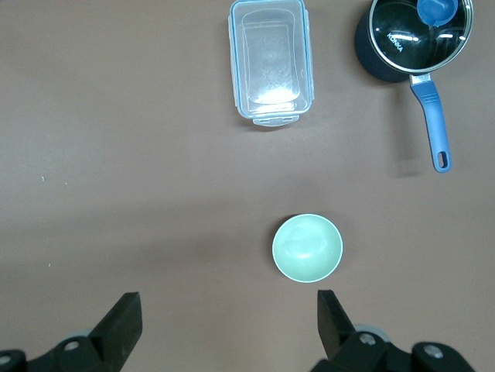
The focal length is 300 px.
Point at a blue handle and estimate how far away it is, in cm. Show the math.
Pixel: (425, 92)
Opposite edges: (422, 82), (448, 171)
Apparent size = √((448 − 422)² + (171 − 82)²) = 93 px
Real size ≈ 16.1 cm
Depth = focal length × real size / apparent size = 300 × 16.1 / 93 = 51.9 cm
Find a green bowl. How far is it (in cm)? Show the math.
Pixel: (308, 246)
Opposite edges: (282, 273), (332, 224)
Apparent size = √((332 − 282)² + (273 − 224)²) = 70 px
Real size ≈ 13.7 cm
Depth = focal length × real size / apparent size = 300 × 13.7 / 70 = 58.7 cm
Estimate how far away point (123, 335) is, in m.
0.128
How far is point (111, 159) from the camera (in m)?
0.606
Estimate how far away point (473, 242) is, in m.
0.616
